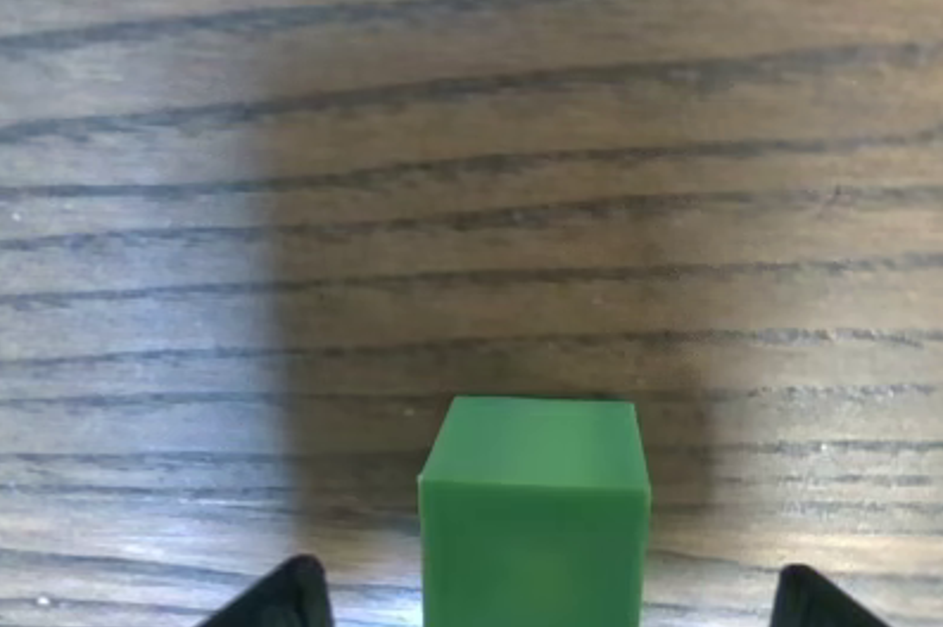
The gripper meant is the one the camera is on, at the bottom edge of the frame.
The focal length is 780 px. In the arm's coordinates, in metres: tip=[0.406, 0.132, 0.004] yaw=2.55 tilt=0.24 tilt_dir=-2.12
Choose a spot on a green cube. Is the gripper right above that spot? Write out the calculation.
Green cube: at (535, 473)
Spot straight below the gripper: (547, 603)
Offset right in the image ≈ -0.002 m
Offset up in the image ≈ 0.019 m
Image right, in the arm's axes = (cos(yaw), sin(yaw)) = (cos(2.55), sin(2.55)) = (-0.830, 0.558)
Image up, in the arm's axes = (-sin(yaw), cos(yaw)) = (-0.558, -0.830)
Move = offset right * image right + offset up * image up = -0.002 * (-0.830, 0.558) + 0.019 * (-0.558, -0.830) = (-0.009, -0.017) m
Goal = tip + move = (0.406, 0.132) + (-0.009, -0.017) = (0.397, 0.115) m
Distance to move = sqrt((-0.009)^2 + (-0.017)^2) = 0.019 m
Lined up (within 0.02 m)? 0.019 < 0.02, so yes
